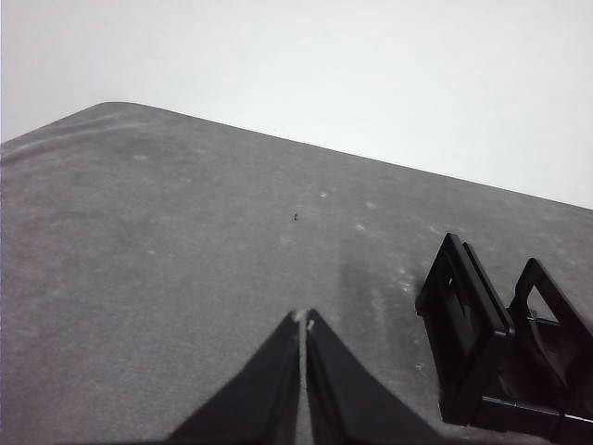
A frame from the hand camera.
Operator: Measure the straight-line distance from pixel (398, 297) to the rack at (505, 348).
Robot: 5.9 inches
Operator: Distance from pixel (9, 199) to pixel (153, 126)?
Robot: 11.3 inches
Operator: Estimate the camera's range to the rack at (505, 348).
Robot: 9.6 inches
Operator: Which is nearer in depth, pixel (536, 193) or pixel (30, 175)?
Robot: Pixel (30, 175)
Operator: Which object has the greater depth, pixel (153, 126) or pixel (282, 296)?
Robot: Pixel (153, 126)
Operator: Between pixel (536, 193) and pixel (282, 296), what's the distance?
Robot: 22.3 inches
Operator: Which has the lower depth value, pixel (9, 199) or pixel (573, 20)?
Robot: Pixel (9, 199)
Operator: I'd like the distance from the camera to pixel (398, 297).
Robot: 15.4 inches
